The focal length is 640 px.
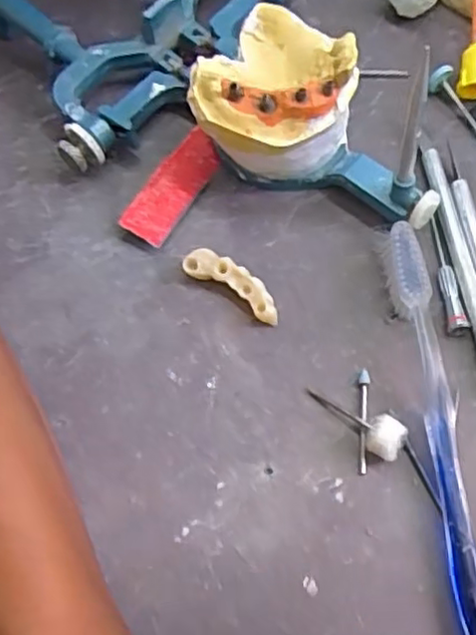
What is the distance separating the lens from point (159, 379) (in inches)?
10.55

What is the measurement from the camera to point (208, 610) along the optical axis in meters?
0.225

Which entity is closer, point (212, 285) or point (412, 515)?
point (412, 515)

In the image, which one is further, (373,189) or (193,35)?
(193,35)

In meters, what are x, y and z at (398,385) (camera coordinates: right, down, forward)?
(0.066, 0.028, 0.253)

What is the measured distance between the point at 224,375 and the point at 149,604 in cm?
9.4

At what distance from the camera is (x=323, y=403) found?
9.99 inches

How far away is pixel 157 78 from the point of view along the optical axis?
316 millimetres

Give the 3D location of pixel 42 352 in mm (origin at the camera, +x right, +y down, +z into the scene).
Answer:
(-80, 17, 280)

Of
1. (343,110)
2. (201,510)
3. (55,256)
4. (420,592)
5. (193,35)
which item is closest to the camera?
(420,592)

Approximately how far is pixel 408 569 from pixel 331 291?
12.0 centimetres

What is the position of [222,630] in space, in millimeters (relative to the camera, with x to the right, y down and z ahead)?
(-6, 115, 221)

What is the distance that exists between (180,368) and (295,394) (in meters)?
0.049

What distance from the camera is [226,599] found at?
22.6cm

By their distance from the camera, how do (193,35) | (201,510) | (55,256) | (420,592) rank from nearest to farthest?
1. (420,592)
2. (201,510)
3. (55,256)
4. (193,35)

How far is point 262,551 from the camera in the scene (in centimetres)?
23.3

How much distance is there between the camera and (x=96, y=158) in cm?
30.4

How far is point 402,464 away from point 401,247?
3.46 inches

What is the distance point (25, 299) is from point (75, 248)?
3.1cm

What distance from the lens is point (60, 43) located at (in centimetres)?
32.1

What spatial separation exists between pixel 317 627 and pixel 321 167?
0.191 m

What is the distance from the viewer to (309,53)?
272mm
